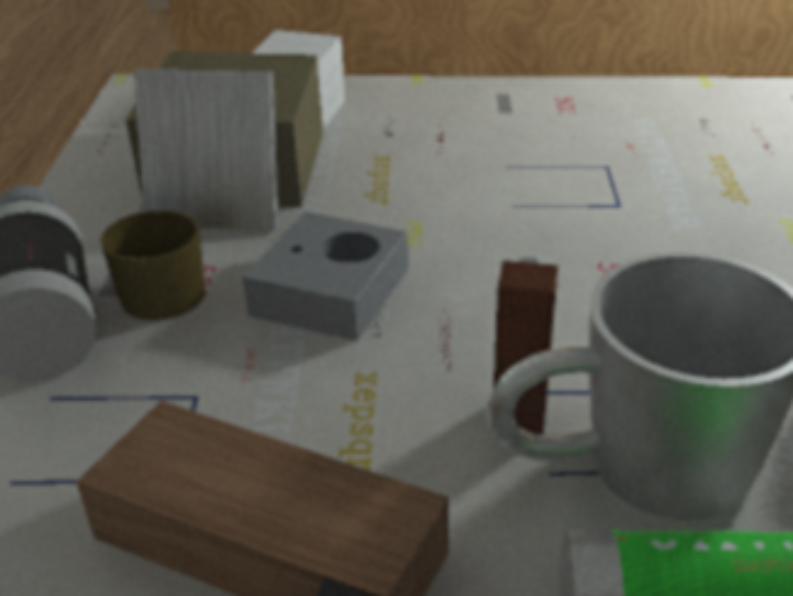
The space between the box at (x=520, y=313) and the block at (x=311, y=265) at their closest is 7.8 cm.
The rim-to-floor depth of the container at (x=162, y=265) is 3.0 cm.
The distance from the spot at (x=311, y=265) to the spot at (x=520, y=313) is 14.1 cm.
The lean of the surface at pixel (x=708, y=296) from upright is 5 degrees.
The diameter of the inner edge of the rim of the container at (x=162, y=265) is 4.4 cm.
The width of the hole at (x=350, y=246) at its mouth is 3.0 cm.
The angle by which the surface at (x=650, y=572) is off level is 13 degrees.
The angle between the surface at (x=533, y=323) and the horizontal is 90 degrees.
